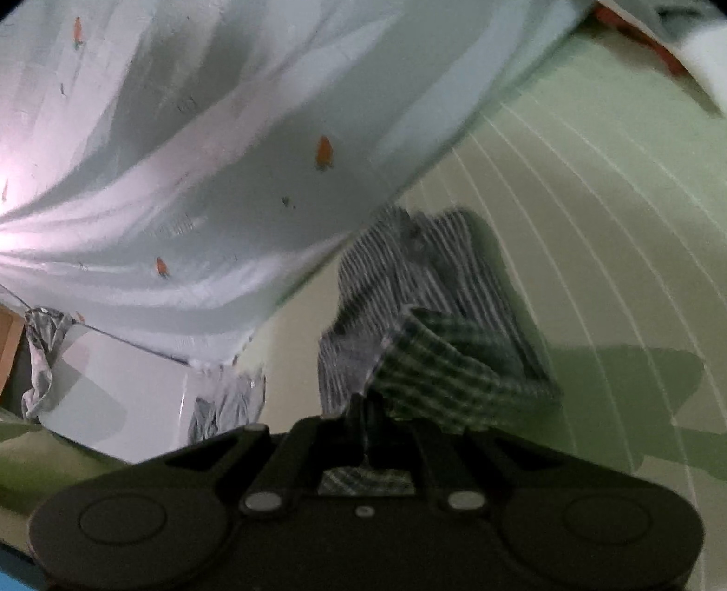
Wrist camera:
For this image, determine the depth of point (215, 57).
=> 349 millimeters
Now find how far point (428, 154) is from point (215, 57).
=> 362 millimeters
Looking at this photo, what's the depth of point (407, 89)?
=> 430 millimeters
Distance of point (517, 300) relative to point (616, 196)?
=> 135 millimeters
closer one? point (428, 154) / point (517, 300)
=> point (517, 300)
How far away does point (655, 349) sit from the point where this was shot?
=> 166 millimeters
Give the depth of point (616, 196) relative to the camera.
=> 233 millimeters
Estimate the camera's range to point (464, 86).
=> 437 millimeters
